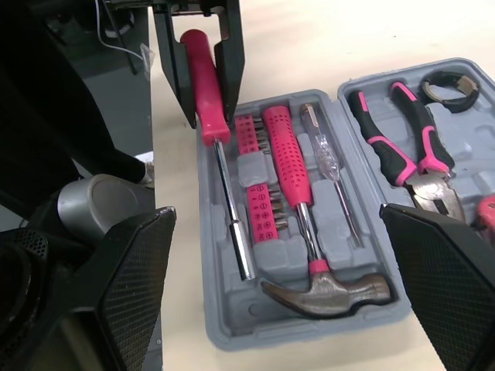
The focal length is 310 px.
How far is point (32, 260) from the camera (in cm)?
25.1
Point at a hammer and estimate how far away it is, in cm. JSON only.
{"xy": [330, 297], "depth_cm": 17.7}
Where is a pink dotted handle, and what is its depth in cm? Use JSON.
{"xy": [289, 162], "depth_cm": 23.0}
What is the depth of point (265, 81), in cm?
31.6
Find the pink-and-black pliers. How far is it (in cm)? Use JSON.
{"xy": [425, 178], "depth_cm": 20.9}
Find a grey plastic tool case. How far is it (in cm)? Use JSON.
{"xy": [243, 318], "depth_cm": 18.2}
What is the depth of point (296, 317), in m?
0.178
